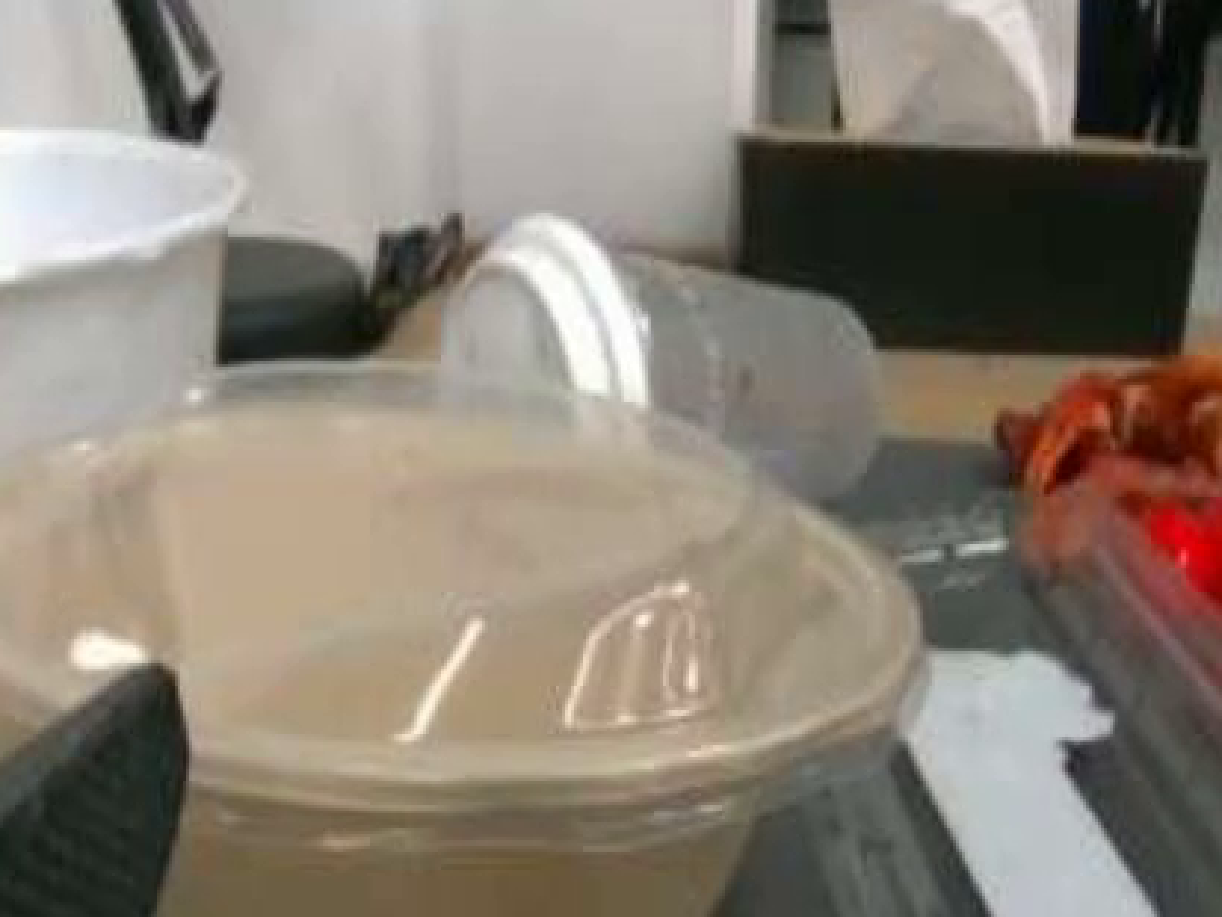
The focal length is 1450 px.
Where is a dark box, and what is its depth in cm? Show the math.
Pixel: (966, 244)
Opposite edges: (742, 236), (1194, 250)
Size in the image = sqrt((1194 - 742)**2 + (250 - 236)**2) = 452 px
Actual size ~ 22.0 cm
Distance from the camera = focal length * actual size / size in the image = 1450 * 22.0 / 452 = 70.6 cm
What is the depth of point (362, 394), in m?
0.357
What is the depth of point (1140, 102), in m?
2.199
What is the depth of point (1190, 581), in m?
0.412
